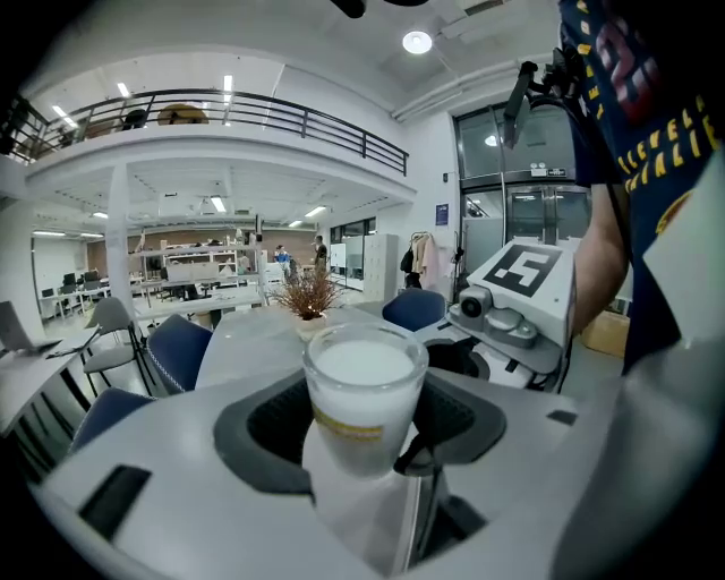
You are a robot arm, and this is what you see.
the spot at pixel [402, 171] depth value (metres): 3.72
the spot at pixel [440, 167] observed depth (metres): 3.14
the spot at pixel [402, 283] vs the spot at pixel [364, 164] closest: spot at pixel [364, 164]
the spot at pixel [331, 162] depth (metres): 2.47
